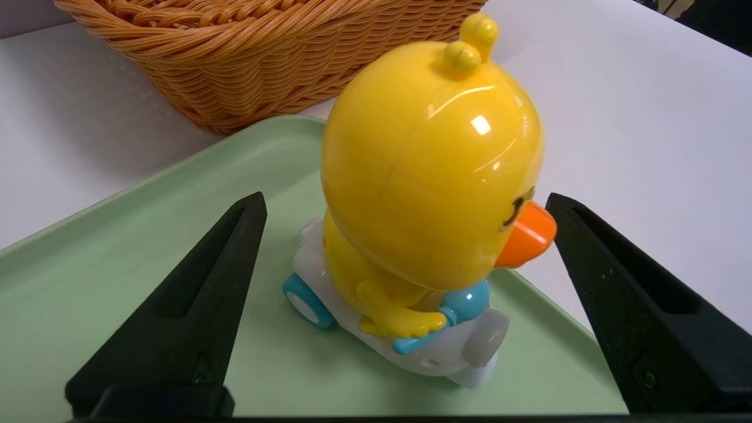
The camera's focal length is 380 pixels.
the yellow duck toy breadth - 5 centimetres
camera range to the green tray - 16 centimetres
